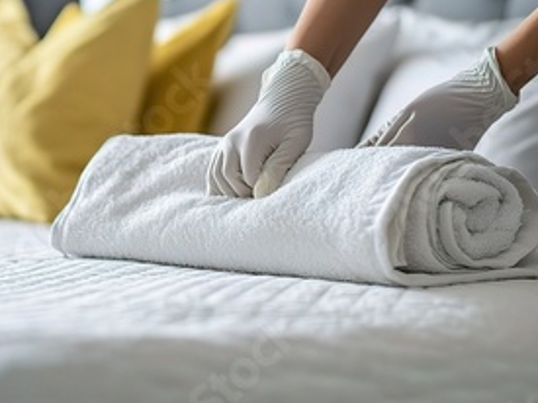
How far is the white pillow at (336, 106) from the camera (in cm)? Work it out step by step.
Edges: (208, 131), (397, 11)
Actual span ≈ 34.1 cm
Apparent span = √((397 − 208)² + (131 − 11)²) = 224 px
Focal length ≈ 1310 px
Depth = focal length × actual span ÷ apparent span = 1310 × 34.1 ÷ 224 = 199.4 cm
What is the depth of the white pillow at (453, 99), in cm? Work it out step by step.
Edges: (360, 146), (496, 52)
Actual span ≈ 24.6 cm
Apparent span = √((496 − 360)² + (146 − 52)²) = 165 px
Depth = focal length × actual span ÷ apparent span = 1310 × 24.6 ÷ 165 = 195.3 cm
